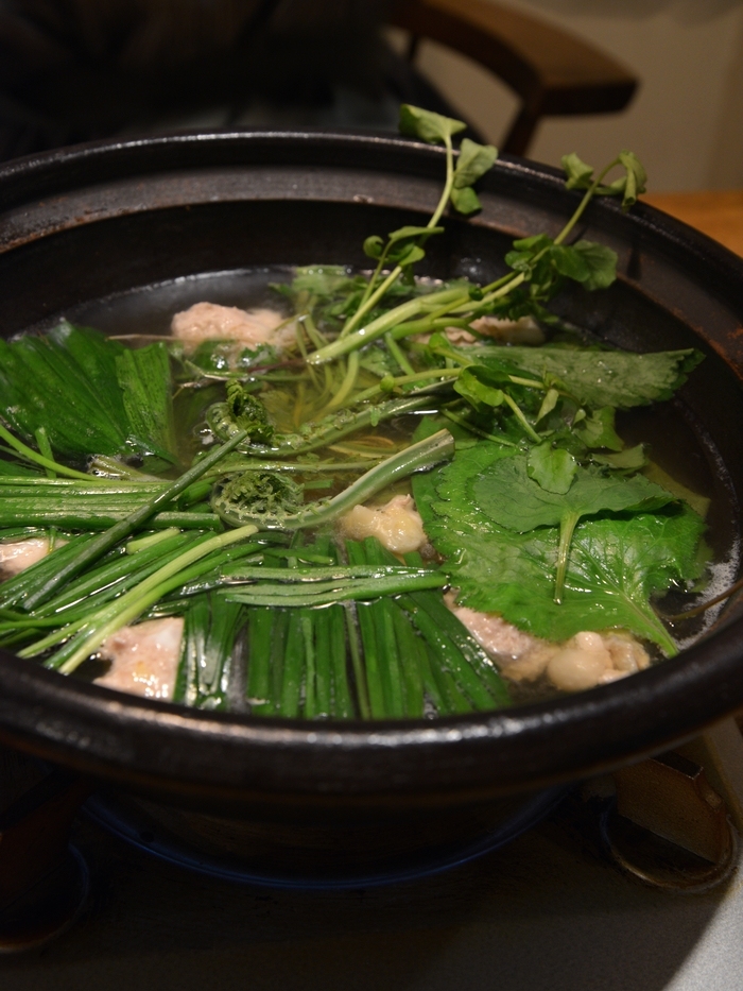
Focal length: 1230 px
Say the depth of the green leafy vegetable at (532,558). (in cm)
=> 40.8 cm.
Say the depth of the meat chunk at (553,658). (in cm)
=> 39.1 cm.
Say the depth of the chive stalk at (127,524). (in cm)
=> 40.2 cm.
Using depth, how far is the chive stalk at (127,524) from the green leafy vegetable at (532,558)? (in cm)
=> I'd say 13.4 cm.
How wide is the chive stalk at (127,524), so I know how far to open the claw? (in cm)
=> Approximately 0.5 cm.
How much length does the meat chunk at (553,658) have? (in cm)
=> around 6.7 cm
